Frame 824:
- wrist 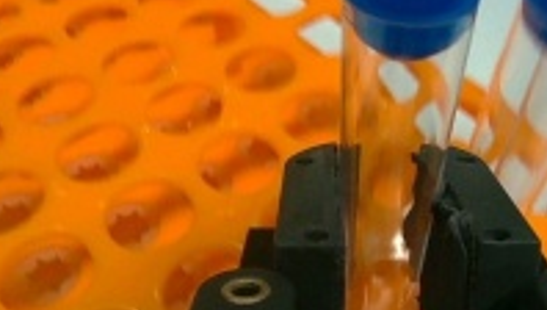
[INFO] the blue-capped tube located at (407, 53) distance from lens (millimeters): 60
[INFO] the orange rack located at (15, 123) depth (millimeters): 145
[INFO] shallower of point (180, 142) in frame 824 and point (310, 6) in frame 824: point (180, 142) in frame 824
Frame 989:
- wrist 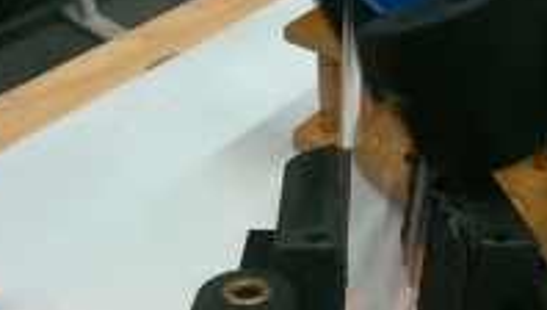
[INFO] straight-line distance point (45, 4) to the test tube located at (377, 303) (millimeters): 2187
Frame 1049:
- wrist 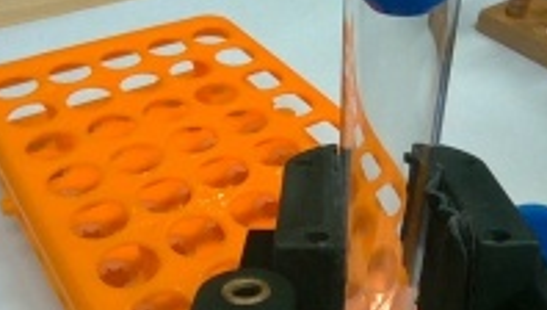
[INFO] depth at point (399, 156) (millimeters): 77
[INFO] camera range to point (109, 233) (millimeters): 193
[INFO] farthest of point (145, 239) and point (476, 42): point (476, 42)
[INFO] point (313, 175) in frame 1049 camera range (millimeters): 93
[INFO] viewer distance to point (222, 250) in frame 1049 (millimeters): 186
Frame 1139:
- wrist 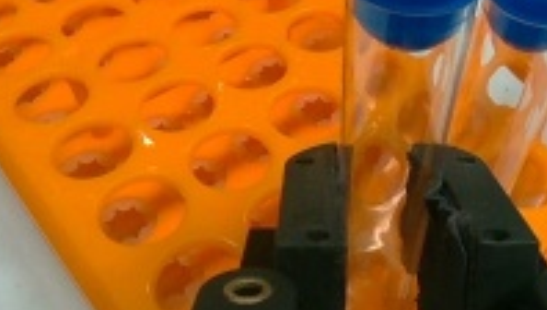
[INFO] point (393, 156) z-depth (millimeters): 77
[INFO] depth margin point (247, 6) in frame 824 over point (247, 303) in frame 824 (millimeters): 105
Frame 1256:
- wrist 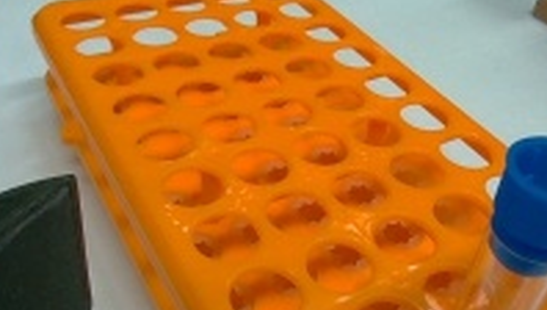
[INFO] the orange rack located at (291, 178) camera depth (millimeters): 186
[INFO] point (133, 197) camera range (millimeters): 177
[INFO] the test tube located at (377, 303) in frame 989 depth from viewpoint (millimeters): 88
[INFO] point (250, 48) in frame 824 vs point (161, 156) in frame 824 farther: point (250, 48) in frame 824
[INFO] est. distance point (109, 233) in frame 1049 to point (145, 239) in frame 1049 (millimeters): 12
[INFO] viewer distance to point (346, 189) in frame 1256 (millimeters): 188
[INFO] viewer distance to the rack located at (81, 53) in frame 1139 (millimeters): 165
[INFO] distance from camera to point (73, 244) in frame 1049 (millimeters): 186
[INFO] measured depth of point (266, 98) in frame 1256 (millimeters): 220
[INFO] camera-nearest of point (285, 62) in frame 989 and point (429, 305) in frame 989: point (429, 305) in frame 989
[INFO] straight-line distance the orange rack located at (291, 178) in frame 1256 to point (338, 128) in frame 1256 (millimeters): 32
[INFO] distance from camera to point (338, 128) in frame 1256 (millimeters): 207
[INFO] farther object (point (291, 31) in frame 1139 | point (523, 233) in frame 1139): point (291, 31) in frame 1139
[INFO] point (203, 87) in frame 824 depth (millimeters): 152
